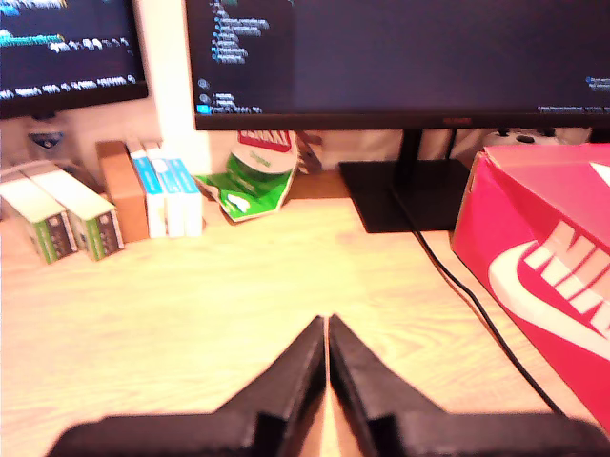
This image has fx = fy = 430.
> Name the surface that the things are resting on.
A light wooden desk
> What depth does the camera see the green packet seen at <250, 186> at, in centimeters? Digits only.
54.6
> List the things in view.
Two monitors, small boxes, a green and red packet, a red Nike box, a black cable, gripper fingers
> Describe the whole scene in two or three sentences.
A light wooden desk holds several small boxes, a crumpled green and red packet, and a red Nike box on the right. Two dark screens showing lines of text stand at the back, and a black cable runs across the desk. Dark gripper fingers are visible at the bottom edge.
> Range to the shoebox seen at <548, 277>, in centimeters? Digits only.
34.4
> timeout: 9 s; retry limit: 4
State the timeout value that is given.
The timeout is 9 seconds.
> Can you estimate how far the shoebox seen at <548, 277> is from the green packet seen at <250, 186>, in centimeters? Digits only.
34.9
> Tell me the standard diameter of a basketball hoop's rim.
A standard basketball rim is 18 inches, or about 46 centimetres, in diameter.
